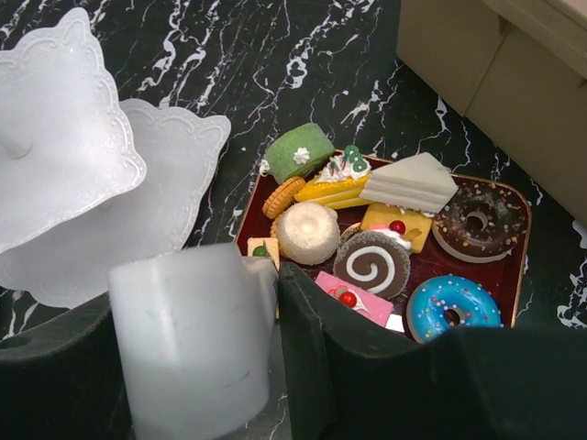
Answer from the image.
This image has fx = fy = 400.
The chocolate donut at (480, 225) lies roughly 10.8 inches from the fingertips.
The approach depth from the fingertips to the blue donut at (450, 292) is about 3.0 inches.
To bring the tool in line with the red tray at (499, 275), nudge it right.
